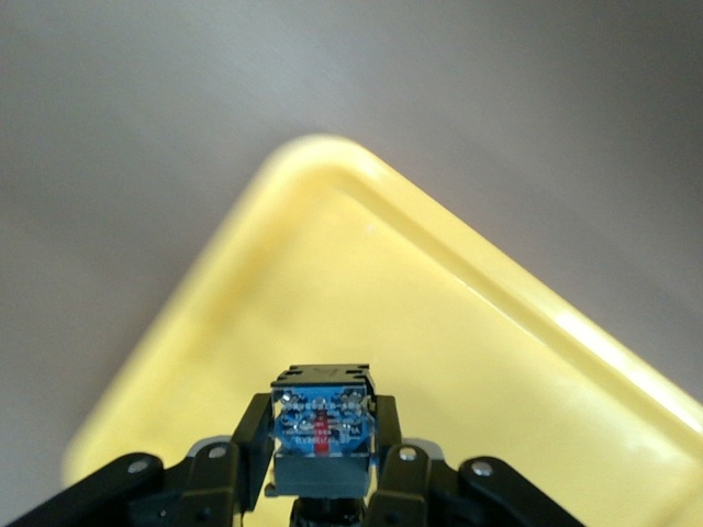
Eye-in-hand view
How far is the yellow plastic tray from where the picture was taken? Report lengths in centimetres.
24.9 cm

